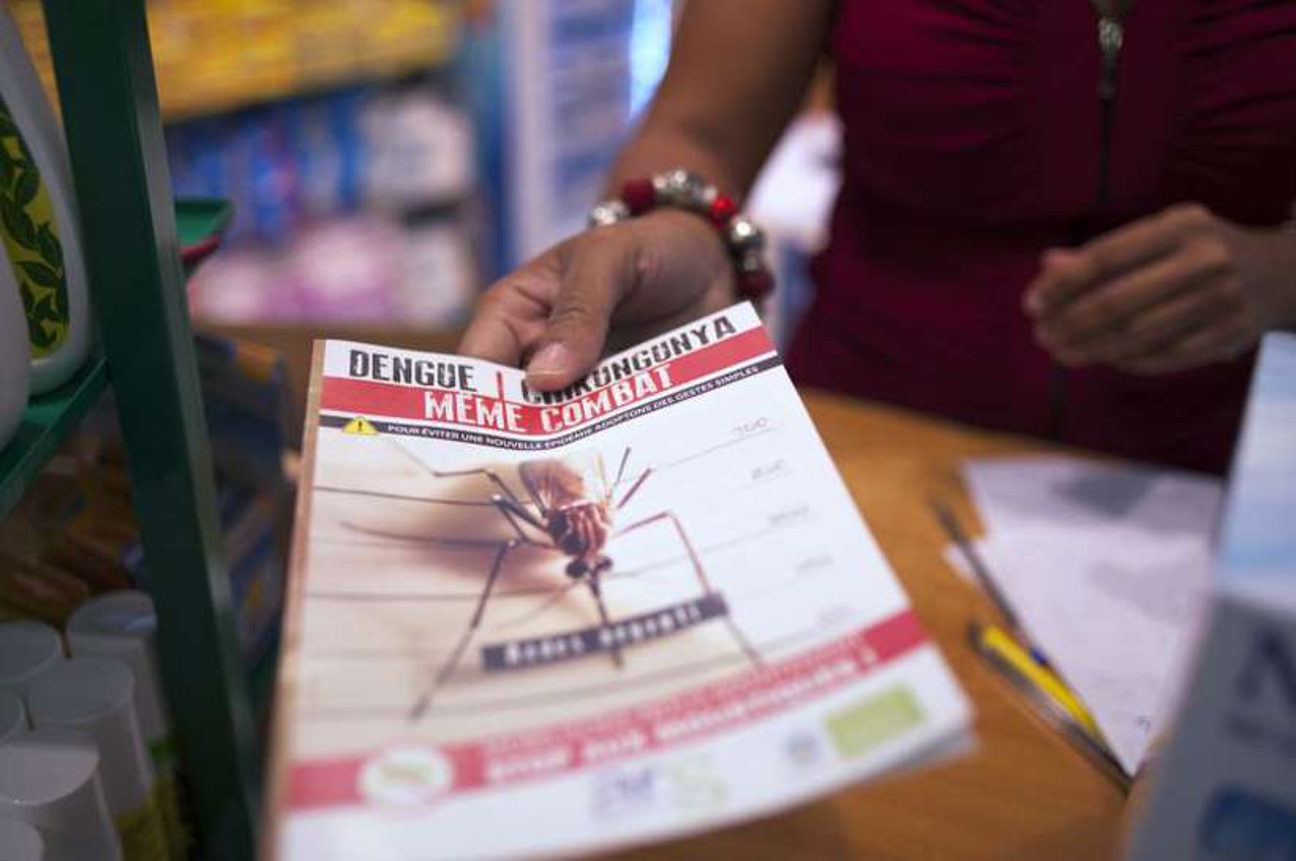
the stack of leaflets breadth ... 20.0 cm.
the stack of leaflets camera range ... 60.9 cm.
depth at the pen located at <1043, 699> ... 82.8 cm.
